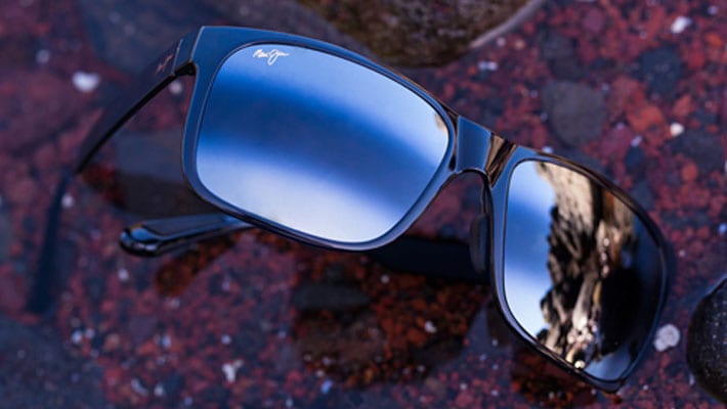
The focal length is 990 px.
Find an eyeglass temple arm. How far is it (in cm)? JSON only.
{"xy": [223, 225], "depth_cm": 27.4}
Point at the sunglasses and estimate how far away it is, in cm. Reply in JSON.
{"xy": [387, 174], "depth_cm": 23.7}
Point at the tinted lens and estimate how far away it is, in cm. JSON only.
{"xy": [317, 142], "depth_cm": 23.5}
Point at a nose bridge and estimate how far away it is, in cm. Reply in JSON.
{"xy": [471, 146], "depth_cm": 24.0}
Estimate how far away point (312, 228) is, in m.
0.232
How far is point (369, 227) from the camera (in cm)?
23.5
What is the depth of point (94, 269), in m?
0.297
